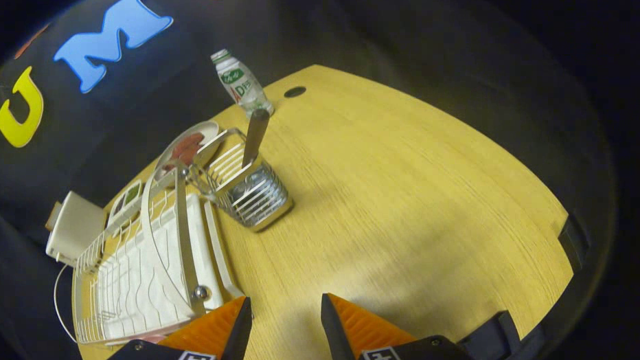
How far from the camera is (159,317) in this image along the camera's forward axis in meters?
0.195

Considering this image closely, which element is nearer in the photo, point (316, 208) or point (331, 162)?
point (316, 208)

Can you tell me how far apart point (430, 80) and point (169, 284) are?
79.4 cm

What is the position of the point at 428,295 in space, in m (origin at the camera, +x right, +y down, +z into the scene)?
(0.096, 0.104, 0.148)

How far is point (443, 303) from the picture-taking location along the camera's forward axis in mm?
139

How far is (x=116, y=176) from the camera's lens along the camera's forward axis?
0.546 m

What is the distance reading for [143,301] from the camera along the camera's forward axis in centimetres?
22.1

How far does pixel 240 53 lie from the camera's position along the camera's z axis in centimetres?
53.9

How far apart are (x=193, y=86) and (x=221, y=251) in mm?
579

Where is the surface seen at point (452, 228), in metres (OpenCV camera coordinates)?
(0.128, 0.046, 0.184)

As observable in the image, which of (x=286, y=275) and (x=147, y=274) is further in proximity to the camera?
(x=147, y=274)

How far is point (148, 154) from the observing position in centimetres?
58.5

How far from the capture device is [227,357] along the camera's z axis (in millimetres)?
58

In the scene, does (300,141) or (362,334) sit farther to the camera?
(300,141)

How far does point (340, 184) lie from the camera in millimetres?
267

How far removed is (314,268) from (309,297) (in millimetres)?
34

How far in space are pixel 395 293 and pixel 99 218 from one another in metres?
0.755

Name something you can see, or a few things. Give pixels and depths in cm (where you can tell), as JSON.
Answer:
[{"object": "white wire dish rack", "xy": [141, 278]}, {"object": "wire basket", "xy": [251, 196]}, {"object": "white box", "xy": [73, 227]}, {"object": "plate", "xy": [207, 130], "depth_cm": 50.3}, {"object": "wooden table", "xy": [403, 216], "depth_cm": 21.1}, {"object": "small bottle", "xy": [240, 83], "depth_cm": 37.0}]
